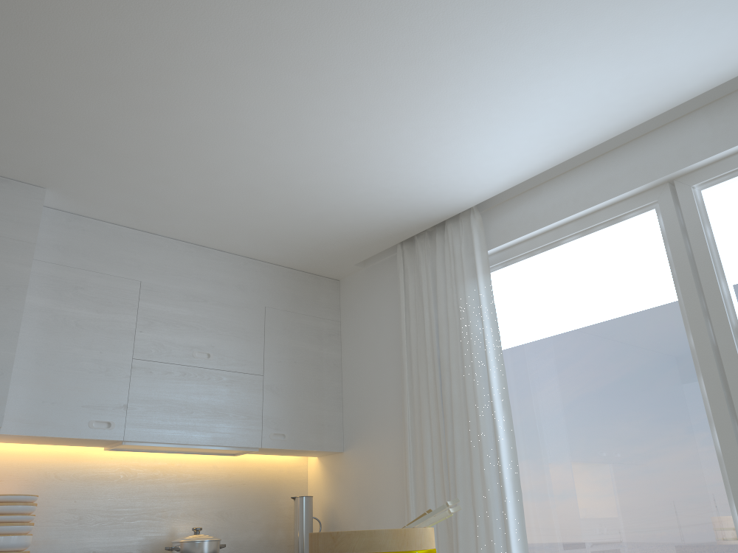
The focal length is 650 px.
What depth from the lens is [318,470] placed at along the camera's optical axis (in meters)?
4.34

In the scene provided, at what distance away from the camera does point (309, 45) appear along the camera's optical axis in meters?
2.33

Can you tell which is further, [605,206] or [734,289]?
[605,206]

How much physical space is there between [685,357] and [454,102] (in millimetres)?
1435

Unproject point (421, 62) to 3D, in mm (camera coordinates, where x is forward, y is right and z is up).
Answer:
(2442, 198, 815)

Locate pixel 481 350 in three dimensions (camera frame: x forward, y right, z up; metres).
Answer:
(3.42, 0.58, -0.38)

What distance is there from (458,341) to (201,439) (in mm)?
1482

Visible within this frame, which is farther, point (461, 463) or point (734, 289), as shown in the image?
point (461, 463)

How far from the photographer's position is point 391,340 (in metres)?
4.04

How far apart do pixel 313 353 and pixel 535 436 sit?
1573mm

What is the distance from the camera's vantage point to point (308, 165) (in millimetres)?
3117

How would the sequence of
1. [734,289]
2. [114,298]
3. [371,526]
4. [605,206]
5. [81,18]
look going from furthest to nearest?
[371,526] → [114,298] → [605,206] → [734,289] → [81,18]

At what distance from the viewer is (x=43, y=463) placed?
3.40 meters

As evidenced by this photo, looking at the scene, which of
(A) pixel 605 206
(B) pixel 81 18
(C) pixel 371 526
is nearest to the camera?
(B) pixel 81 18

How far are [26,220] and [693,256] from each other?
3.05 meters

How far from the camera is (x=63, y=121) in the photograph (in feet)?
8.86

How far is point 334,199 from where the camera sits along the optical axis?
3.45 m

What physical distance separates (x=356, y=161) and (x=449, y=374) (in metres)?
1.25

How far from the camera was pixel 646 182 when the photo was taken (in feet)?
9.61

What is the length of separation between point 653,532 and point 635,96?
5.88 feet

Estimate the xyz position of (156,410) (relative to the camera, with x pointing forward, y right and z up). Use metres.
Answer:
(3.47, -1.12, -0.70)

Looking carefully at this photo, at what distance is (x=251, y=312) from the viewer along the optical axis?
4.03 m

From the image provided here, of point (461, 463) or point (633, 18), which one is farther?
point (461, 463)
